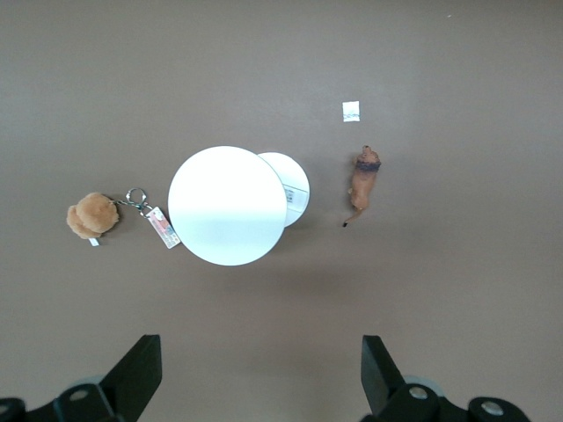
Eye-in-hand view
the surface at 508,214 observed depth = 53.5 centimeters.
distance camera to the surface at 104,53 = 51.9 centimeters.
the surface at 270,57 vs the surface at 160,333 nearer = The surface at 270,57.
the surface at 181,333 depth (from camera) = 59.3 centimeters.
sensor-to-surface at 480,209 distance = 53.5 centimeters.
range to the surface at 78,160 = 54.9 centimeters.
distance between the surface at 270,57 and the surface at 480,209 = 40.3 centimeters.
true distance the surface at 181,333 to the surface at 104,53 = 47.2 centimeters.
